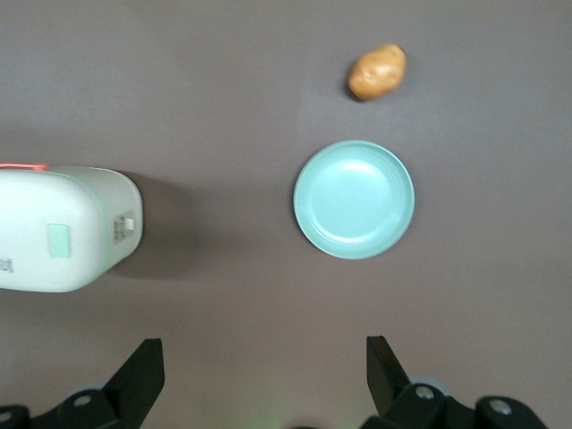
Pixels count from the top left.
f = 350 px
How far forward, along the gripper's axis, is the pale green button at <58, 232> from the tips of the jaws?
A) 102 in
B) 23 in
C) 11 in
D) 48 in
C
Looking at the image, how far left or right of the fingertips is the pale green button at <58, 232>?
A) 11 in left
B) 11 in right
A
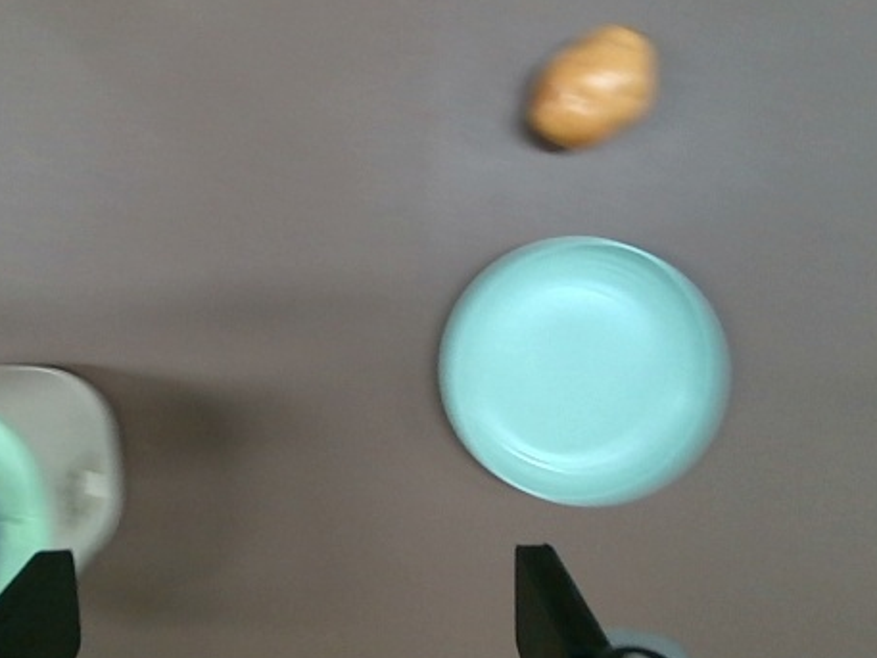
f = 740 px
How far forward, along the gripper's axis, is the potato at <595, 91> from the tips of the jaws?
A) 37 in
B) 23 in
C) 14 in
C
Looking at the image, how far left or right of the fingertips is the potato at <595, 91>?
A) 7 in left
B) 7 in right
B
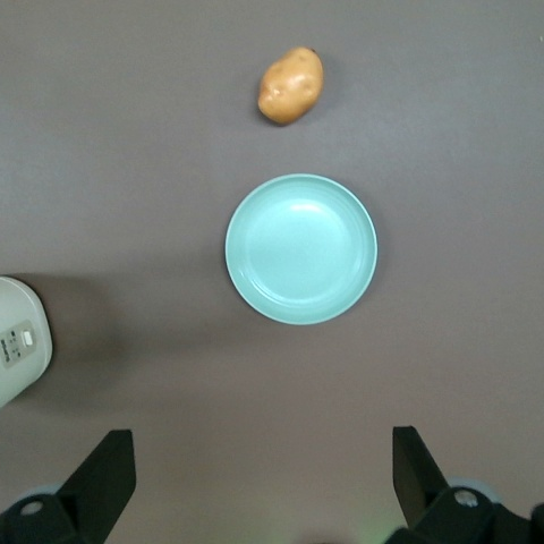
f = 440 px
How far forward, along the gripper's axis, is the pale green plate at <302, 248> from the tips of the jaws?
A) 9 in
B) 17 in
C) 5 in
B
